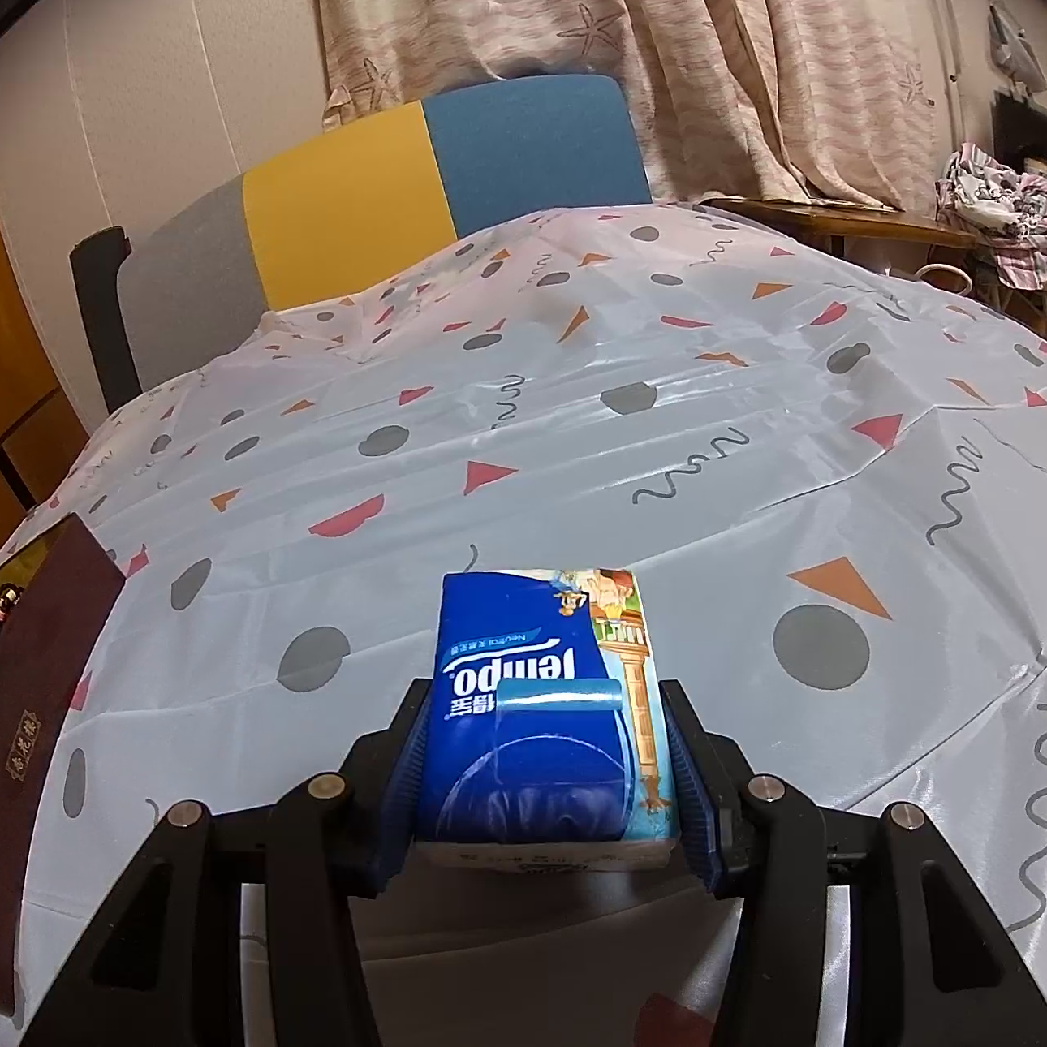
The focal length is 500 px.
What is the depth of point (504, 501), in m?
0.204
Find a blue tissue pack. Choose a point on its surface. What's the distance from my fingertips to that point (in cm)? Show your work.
Where the fingertips would meet: pixel (548, 696), depth ≈ 12.9 cm
Blue tissue pack: pixel (545, 766), depth ≈ 9.0 cm
Ahead = object depth - fingertip depth = 9.0 - 12.9 = -3.9 cm
Right of the fingertips ≈ -0.1 cm
Down from the fingertips ≈ 0.3 cm
Distance = √(ahead² + right² + down²) = √((-3.9)² + (-0.1)² + 0.3²) = 3.9 cm
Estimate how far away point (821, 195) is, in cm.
73.8
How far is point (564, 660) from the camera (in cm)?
10.7
